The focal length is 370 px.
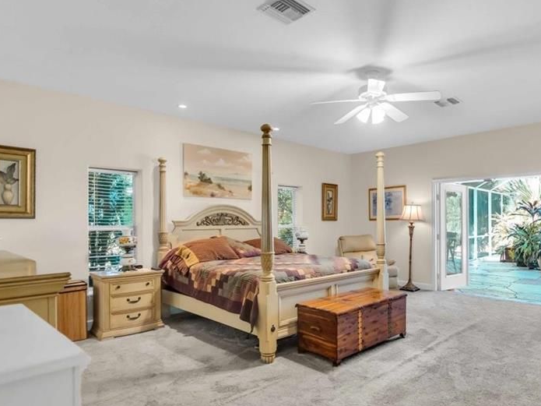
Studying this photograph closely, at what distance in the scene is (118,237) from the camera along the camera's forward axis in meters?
4.65

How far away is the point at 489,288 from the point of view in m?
6.21

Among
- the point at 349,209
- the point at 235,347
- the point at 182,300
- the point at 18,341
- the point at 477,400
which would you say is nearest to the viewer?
the point at 18,341

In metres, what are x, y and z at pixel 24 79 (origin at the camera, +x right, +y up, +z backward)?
(-2.34, 1.18, -3.90)

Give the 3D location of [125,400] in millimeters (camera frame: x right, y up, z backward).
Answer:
(-955, -1320, -2506)

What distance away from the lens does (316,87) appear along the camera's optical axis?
3858 millimetres

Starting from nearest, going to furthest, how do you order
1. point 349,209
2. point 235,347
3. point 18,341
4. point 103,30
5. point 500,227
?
1. point 18,341
2. point 103,30
3. point 235,347
4. point 349,209
5. point 500,227

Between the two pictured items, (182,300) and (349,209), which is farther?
(349,209)

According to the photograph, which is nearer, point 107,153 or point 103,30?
point 103,30

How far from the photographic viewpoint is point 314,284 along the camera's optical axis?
3510 mm

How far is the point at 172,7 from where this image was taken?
2559 millimetres

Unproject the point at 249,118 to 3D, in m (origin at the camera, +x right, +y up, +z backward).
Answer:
(-0.26, 1.10, -5.03)

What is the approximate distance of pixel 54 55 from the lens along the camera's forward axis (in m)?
3.34

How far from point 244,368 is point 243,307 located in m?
0.51

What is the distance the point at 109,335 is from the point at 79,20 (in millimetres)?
2856

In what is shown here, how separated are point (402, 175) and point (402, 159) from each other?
29cm

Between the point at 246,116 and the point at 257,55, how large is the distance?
1786mm

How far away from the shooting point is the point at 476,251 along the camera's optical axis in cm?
929

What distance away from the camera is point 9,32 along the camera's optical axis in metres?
2.98

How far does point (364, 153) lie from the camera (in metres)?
7.24

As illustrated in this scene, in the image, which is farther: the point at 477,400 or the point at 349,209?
the point at 349,209

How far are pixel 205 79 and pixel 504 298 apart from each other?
5.17 m

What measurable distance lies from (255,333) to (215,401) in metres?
0.79
